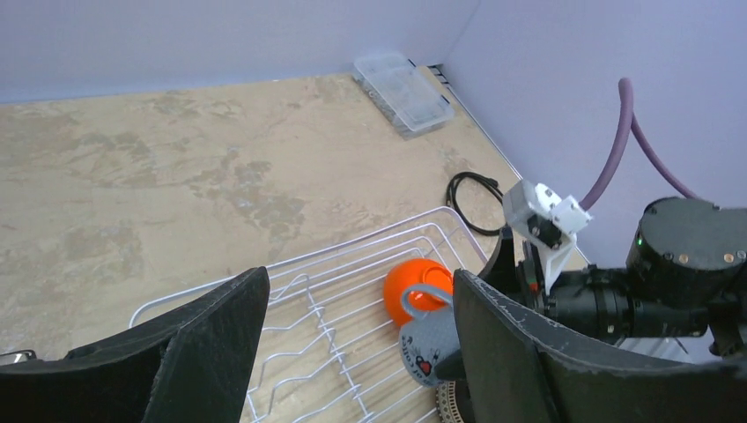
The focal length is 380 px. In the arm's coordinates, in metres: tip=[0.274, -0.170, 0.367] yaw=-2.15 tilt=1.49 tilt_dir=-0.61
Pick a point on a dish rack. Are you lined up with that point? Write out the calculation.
Dish rack: pixel (330, 376)
Spot straight below the gripper: (256, 418)
Gap right in the picture ≈ 0.080 m
Gap up in the picture ≈ 0.051 m
Picture right, in the arm's axes = (cos(yaw), sin(yaw)) = (cos(-2.15), sin(-2.15)) = (-0.547, -0.837)
Picture up, in the arm's axes = (-sin(yaw), cos(yaw)) = (0.837, -0.547)
Move = gap right × picture right + gap up × picture up = 0.080 × (-0.547, -0.837) + 0.051 × (0.837, -0.547) = (-0.001, -0.095) m
Goal = tip + move = (0.274, -0.170) + (-0.001, -0.095) = (0.273, -0.265) m
Length of the move = √((-0.001)² + (-0.095)²) = 0.095 m
Lined up (within 0.02 m)? 0.095 ≥ 0.02, so no
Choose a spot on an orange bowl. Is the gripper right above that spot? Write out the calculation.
Orange bowl: pixel (421, 270)
Spot straight below the gripper: (256, 418)
Gap right in the picture ≈ 0.172 m
Gap up in the picture ≈ 0.174 m
Picture right, in the arm's axes = (cos(yaw), sin(yaw)) = (cos(-2.15), sin(-2.15)) = (-0.547, -0.837)
Picture up, in the arm's axes = (-sin(yaw), cos(yaw)) = (0.837, -0.547)
Move = gap right × picture right + gap up × picture up = 0.172 × (-0.547, -0.837) + 0.174 × (0.837, -0.547) = (0.052, -0.239) m
Goal = tip + move = (0.274, -0.170) + (0.052, -0.239) = (0.326, -0.409) m
Length of the move = √(0.052² + (-0.239)²) = 0.245 m
Lined up (within 0.02 m)? 0.245 ≥ 0.02, so no
